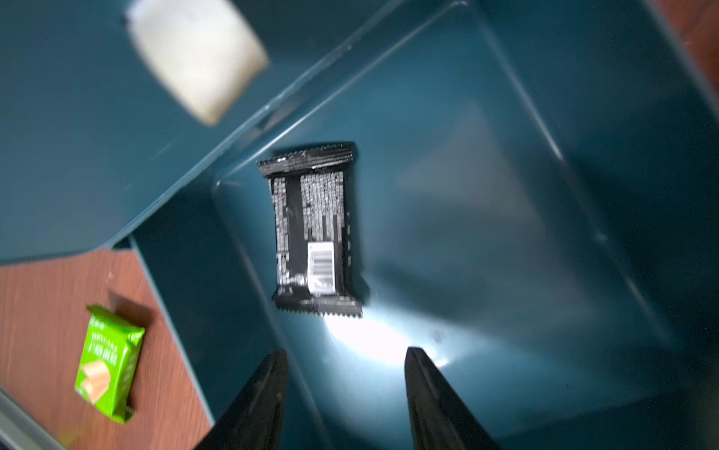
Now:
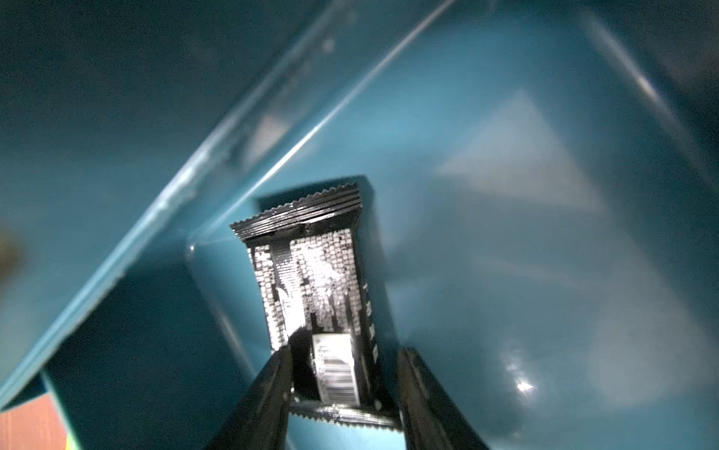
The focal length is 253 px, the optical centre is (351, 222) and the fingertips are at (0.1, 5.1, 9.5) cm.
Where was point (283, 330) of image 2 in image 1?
[286, 239]
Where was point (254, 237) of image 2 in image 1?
[274, 173]
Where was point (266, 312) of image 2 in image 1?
[277, 225]
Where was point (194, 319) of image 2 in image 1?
[217, 238]
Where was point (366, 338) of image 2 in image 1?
[344, 247]
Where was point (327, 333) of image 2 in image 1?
[318, 242]
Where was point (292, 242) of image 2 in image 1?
[302, 177]
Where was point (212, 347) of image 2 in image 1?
[229, 260]
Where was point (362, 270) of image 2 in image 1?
[347, 203]
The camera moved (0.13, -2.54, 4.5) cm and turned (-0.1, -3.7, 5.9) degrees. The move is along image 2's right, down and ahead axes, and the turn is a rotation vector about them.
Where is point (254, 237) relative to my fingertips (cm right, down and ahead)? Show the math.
Match in image 1: (274, 173)
Lens distortion: small, but non-square pixels can throw off triangulation
Depth by eye ≈ 10.1 cm
Right of the camera = (x − centre x) × depth ÷ focal length = (254 − 351) × 10.1 ÷ 253 = -3.9 cm
Down from the camera = (y − centre y) × depth ÷ focal length = (237 − 222) × 10.1 ÷ 253 = 0.6 cm
From the fingertips = (right, down, depth) − fingertips = (-3.9, 0.6, 10.1) − (0.1, 5.1, 9.5) = (-4.0, -4.5, 0.6) cm
Between the fingers? no
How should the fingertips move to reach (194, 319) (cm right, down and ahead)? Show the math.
Match in image 1: (217, 238)
Lens distortion: small, but non-square pixels can throw off triangulation
Depth by eye ≈ 11.6 cm
Right of the camera ≈ -7.2 cm
Down from the camera ≈ 4.1 cm
From the fingertips = (right, down, depth) − fingertips = (-7.2, 4.1, 11.6) − (0.1, 5.1, 9.5) = (-7.3, -1.0, 2.1) cm
Between the fingers? no
